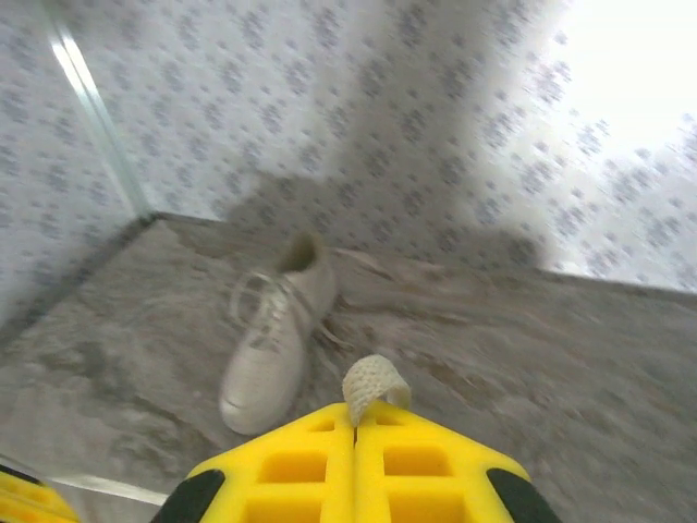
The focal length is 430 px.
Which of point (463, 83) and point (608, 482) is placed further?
point (463, 83)

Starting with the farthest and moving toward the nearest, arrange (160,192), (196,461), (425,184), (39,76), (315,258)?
(160,192) → (39,76) → (425,184) → (315,258) → (196,461)

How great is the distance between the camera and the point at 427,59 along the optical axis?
54.4 cm

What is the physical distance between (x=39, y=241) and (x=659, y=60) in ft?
3.14

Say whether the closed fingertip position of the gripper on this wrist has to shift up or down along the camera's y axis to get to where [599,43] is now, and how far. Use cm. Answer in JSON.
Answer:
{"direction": "up", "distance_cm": 27.9}

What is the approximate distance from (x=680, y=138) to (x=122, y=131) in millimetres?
905

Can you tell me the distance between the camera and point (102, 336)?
2.190ft

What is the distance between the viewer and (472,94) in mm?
551

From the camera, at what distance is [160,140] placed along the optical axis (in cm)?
80.3

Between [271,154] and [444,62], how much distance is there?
32.6cm

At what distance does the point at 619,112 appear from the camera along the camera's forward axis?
504mm

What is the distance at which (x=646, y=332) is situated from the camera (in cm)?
56.8

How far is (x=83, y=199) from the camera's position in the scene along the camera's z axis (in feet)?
2.68

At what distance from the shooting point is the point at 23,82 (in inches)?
26.94

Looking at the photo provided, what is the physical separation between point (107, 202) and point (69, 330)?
0.985 ft

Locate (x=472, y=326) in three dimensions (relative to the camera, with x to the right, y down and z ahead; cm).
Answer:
(17.4, 9.2, 60.7)

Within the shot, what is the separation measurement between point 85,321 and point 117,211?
11.40 inches

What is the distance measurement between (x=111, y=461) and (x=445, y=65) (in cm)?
64.0

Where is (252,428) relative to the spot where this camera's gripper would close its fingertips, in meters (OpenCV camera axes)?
(-0.116, 0.160, 0.404)

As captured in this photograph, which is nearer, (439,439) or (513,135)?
(439,439)

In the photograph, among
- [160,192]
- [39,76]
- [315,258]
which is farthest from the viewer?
[160,192]

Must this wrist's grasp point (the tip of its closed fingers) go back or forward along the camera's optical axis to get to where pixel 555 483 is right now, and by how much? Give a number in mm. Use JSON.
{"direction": "forward", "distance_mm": 343}

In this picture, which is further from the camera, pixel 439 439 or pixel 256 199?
pixel 256 199

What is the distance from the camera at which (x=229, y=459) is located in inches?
2.66

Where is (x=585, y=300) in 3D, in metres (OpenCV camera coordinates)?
(0.347, 0.056, 0.623)

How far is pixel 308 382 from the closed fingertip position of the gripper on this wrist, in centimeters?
49.0

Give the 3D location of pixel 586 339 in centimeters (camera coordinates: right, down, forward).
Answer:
(31.9, 10.4, 57.0)
